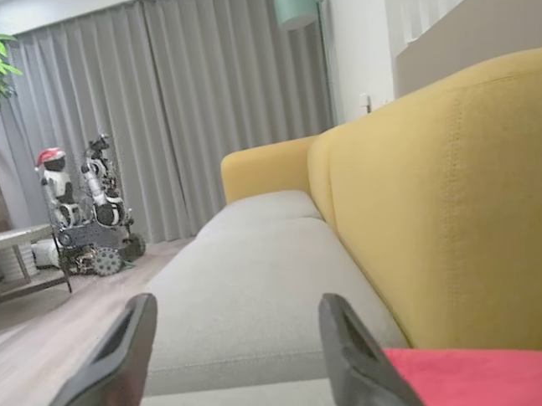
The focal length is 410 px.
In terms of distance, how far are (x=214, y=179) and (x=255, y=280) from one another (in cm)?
298.1

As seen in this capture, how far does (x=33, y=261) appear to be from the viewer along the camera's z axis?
3.240 metres

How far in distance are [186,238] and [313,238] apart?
270.1 cm

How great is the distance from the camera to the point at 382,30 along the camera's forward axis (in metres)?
1.874

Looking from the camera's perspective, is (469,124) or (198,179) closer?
(469,124)

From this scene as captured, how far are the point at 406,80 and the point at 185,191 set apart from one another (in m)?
2.479

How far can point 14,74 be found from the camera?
12.187 ft

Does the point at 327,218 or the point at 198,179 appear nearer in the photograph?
the point at 327,218

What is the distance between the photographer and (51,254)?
10.562 feet

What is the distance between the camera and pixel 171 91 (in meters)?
3.709

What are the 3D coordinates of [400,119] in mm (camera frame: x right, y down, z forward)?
(207, -131, 719)

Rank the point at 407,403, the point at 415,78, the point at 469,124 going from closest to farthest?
the point at 407,403 < the point at 469,124 < the point at 415,78

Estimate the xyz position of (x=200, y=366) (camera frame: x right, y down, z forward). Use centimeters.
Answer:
(-10.4, 24.3, 58.3)

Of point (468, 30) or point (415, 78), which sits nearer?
point (468, 30)

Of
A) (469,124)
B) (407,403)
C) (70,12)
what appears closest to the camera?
(407,403)

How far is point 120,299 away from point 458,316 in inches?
78.05

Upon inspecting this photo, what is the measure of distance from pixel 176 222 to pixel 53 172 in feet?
3.688

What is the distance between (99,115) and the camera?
3.736 metres

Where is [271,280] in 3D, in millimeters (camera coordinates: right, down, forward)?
(2, 159, 838)

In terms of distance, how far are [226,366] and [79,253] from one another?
275.1 cm

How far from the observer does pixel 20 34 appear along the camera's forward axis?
3.655 meters

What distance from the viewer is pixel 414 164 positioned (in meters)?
0.585

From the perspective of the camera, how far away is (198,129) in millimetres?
3730
